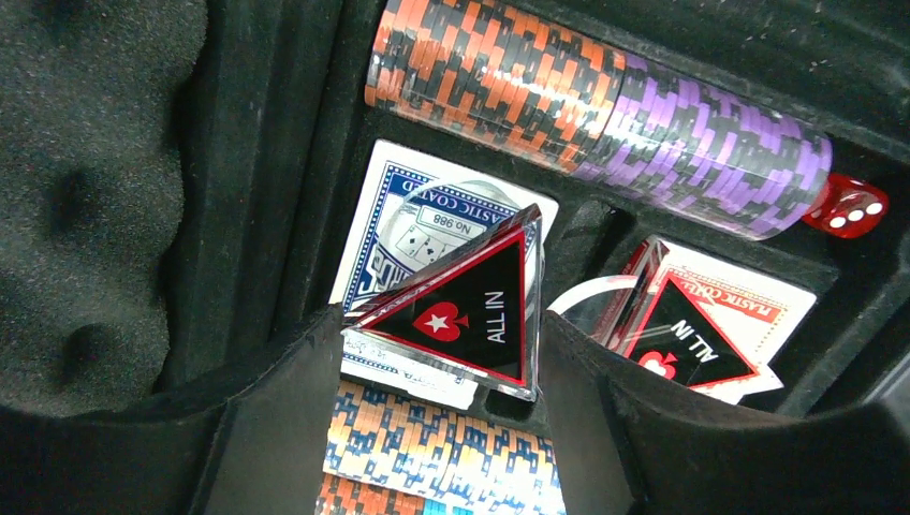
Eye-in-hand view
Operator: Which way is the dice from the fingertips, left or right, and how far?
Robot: 0.138 meters to the right.
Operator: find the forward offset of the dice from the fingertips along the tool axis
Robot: 0.030 meters.
